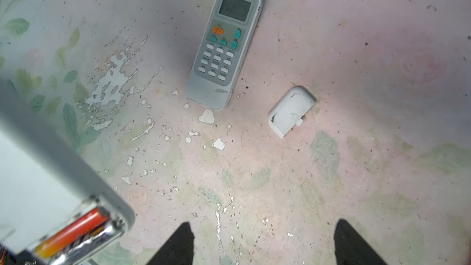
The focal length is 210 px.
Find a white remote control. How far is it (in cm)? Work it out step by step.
Pixel: (234, 16)
Endpoints: (201, 39), (245, 54)
Span in the image = sqrt((245 - 201)^2 + (54 - 39)^2) = 46 px
True span ≈ 5.7 cm
Distance = focal length * true span / span in the image = 210 * 5.7 / 46 = 26.0 cm
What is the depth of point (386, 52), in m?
0.22
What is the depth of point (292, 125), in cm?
23.1
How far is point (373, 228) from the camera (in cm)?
22.1
